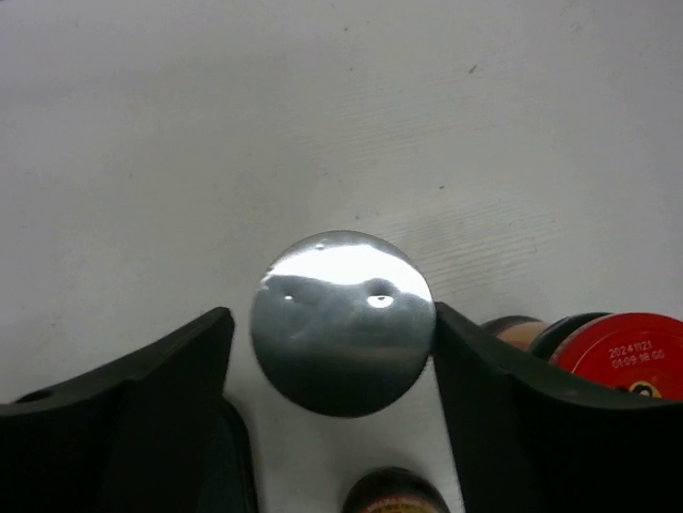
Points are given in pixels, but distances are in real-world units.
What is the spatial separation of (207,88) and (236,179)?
74 mm

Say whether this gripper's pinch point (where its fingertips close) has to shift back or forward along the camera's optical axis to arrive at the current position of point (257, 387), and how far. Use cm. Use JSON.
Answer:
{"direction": "forward", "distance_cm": 12.2}

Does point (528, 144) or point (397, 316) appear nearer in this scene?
point (397, 316)

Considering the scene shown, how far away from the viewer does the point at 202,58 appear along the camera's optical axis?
30.8cm

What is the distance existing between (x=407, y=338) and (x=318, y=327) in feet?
0.088

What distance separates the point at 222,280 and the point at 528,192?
0.707 ft

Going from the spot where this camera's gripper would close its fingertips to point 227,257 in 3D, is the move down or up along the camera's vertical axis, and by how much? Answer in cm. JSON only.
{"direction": "up", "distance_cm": 2.1}

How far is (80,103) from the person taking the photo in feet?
1.003

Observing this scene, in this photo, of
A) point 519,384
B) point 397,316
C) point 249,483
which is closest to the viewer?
point 519,384

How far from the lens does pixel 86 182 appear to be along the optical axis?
296mm

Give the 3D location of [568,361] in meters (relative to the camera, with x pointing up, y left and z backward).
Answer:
(-0.034, -0.075, -0.138)

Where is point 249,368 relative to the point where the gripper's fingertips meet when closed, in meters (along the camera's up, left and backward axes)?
(-0.051, 0.056, -0.124)

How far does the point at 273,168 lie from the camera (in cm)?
29.3

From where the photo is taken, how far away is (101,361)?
0.911 ft

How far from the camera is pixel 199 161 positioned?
29.5 cm

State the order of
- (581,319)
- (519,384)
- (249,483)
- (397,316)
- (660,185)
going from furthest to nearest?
(660,185) > (249,483) > (581,319) > (397,316) > (519,384)

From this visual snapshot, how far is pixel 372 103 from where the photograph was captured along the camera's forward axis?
0.297 metres

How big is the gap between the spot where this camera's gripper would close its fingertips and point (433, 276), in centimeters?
14.4

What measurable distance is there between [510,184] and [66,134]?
1.046ft

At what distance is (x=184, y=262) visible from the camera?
28.5cm

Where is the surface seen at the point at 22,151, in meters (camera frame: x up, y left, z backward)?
(0.079, 0.233, -0.302)

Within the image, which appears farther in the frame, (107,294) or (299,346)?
(107,294)

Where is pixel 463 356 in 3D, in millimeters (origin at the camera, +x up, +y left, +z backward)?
(-24, -31, -106)

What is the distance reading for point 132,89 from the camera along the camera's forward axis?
30.6cm

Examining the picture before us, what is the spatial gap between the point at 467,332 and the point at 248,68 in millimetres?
271

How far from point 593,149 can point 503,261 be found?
103 mm

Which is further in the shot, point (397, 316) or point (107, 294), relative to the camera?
point (107, 294)
